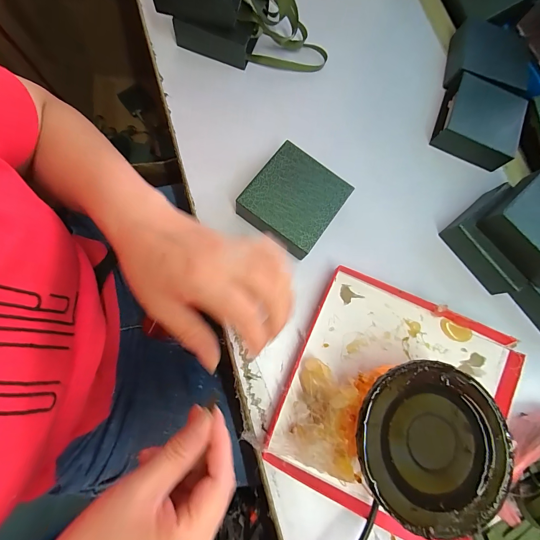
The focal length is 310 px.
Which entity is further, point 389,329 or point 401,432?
point 389,329

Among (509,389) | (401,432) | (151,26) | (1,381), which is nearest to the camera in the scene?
(1,381)

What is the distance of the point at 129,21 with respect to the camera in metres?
0.84

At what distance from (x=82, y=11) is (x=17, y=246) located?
1.01m

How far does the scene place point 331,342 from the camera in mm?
325

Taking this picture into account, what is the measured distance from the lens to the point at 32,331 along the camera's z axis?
219 mm

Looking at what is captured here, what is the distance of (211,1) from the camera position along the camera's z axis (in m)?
0.30

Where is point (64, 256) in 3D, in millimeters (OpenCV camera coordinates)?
(-161, -12, 246)

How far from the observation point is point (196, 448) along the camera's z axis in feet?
0.72

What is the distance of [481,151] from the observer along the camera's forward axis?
1.210 feet

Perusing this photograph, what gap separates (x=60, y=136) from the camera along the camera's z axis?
0.27 meters

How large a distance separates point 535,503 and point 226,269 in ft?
1.21

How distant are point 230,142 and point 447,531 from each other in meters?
0.52

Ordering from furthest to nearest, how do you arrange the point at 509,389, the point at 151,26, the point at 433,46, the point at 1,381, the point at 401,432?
1. the point at 433,46
2. the point at 151,26
3. the point at 509,389
4. the point at 401,432
5. the point at 1,381

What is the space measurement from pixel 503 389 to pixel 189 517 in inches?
11.91

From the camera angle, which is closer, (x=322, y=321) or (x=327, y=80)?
(x=322, y=321)

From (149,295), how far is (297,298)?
0.535 feet

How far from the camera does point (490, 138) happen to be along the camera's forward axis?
0.36 m

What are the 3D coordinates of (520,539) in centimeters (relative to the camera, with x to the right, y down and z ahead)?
(23.6, 25.2, 31.1)

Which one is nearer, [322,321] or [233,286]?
[233,286]

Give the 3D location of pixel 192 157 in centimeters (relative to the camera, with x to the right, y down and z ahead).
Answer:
(-14.0, -20.6, 55.2)

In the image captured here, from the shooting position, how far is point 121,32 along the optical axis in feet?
2.85

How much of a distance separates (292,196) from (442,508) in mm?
280
